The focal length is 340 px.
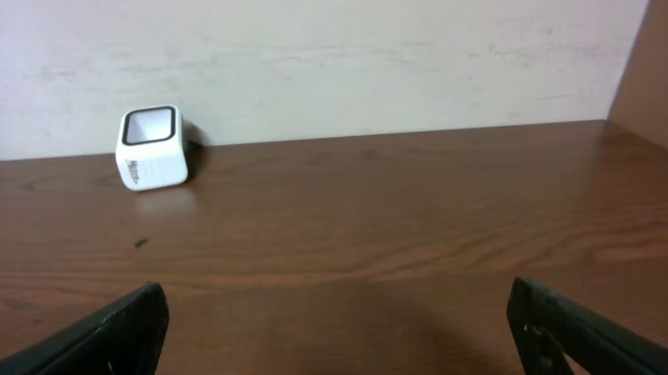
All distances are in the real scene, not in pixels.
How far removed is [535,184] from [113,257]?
516 mm

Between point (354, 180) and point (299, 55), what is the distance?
222 mm

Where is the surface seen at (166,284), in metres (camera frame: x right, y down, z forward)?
(-0.161, 0.094, 0.324)

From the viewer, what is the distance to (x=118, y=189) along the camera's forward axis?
0.485m

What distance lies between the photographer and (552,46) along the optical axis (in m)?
0.548

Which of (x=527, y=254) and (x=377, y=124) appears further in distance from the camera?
(x=377, y=124)

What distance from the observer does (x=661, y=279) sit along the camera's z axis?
30.1 cm

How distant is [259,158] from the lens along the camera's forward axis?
0.551 meters

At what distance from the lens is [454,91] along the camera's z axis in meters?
0.578

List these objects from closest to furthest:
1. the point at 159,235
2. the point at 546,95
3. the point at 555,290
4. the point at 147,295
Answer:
the point at 147,295
the point at 555,290
the point at 159,235
the point at 546,95

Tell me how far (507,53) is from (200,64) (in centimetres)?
49.5

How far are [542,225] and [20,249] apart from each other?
586 mm

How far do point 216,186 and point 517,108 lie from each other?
0.526 meters

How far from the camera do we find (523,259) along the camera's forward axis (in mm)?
329

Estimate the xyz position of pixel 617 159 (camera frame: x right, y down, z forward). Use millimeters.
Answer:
(413, -41, 492)

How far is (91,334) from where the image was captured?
0.221ft

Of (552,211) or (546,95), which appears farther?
(546,95)

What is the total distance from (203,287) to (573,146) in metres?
0.571

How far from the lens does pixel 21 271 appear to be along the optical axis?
0.350m

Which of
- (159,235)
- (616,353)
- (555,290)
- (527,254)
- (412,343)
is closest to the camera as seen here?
(616,353)

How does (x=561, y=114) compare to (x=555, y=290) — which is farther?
(x=561, y=114)

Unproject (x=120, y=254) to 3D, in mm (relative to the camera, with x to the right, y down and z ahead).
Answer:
(-232, 73, 365)

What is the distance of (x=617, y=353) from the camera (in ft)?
0.198
